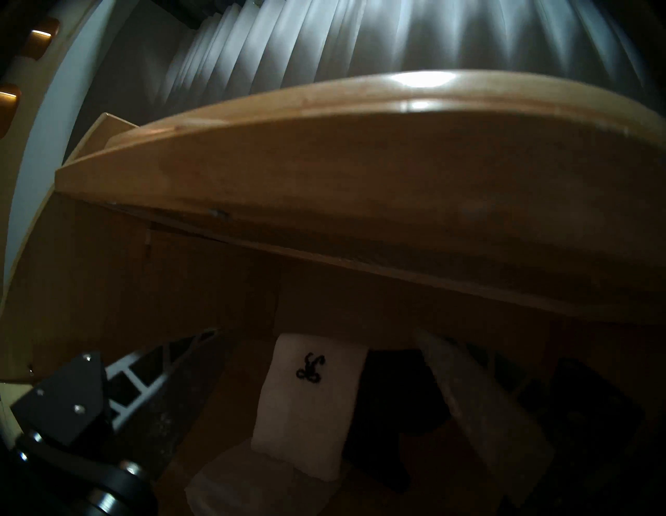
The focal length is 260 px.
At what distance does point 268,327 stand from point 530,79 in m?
0.415

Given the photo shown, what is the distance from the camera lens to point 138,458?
4.8cm

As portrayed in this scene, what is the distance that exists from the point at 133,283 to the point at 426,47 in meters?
1.294

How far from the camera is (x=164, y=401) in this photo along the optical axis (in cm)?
6.1

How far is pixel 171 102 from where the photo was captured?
1690mm

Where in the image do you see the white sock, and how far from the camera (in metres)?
(306,407), 0.162 metres

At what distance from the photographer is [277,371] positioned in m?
0.184

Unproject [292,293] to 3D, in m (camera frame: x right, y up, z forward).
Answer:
(-0.060, -0.061, 0.406)

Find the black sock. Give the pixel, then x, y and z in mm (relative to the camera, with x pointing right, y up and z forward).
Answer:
[392, 397], at (43, -96, 162)

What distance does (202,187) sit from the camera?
6.4cm

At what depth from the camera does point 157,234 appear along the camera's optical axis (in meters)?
0.228

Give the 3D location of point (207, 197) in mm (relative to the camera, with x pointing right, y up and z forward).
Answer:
(-32, 15, 65)

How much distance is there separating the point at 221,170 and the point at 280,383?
0.165 m

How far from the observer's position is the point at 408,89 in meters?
0.065

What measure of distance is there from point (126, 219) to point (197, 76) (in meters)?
1.988

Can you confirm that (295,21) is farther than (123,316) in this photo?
Yes

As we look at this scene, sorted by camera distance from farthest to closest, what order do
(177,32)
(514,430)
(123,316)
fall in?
(177,32), (123,316), (514,430)

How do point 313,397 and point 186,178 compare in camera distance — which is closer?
point 186,178

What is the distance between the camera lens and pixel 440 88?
61 mm
